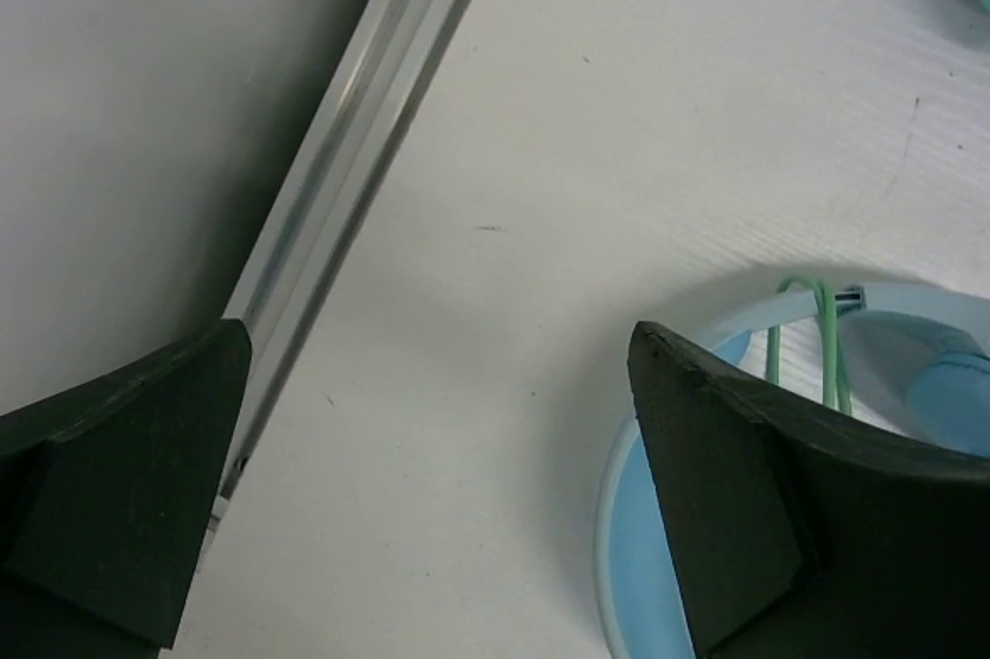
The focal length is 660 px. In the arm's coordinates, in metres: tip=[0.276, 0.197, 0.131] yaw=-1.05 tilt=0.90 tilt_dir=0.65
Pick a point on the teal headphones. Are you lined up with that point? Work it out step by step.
Teal headphones: pixel (950, 397)
Spot straight below the gripper: (501, 301)
Gap right in the image: about 0.159 m
Gap up in the image: about -0.032 m
Image right, in the arm's axes = (cos(yaw), sin(yaw)) = (cos(-1.05), sin(-1.05)) = (0.498, -0.867)
Image up, in the arm's axes = (-sin(yaw), cos(yaw)) = (0.867, 0.498)
Move = gap right * image right + gap up * image up = 0.159 * (0.498, -0.867) + (-0.032) * (0.867, 0.498) = (0.051, -0.154) m
New position = tip + move = (0.276, 0.197) + (0.051, -0.154) = (0.327, 0.043) m
Distance to move = sqrt(0.051^2 + (-0.154)^2) = 0.162 m
Lined up (within 0.02 m)? 0.162 >= 0.02, so no
